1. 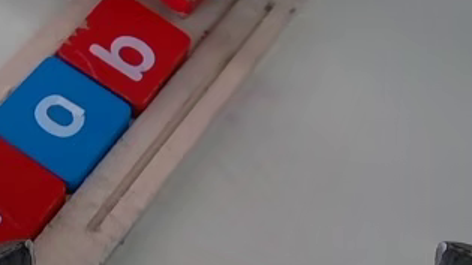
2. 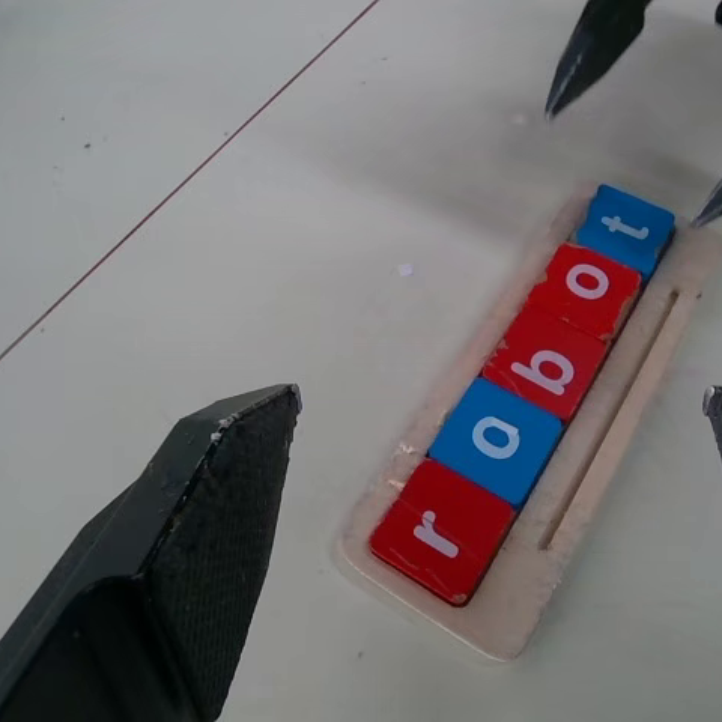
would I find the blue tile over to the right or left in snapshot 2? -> right
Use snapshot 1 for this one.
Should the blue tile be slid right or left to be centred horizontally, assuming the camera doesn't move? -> right
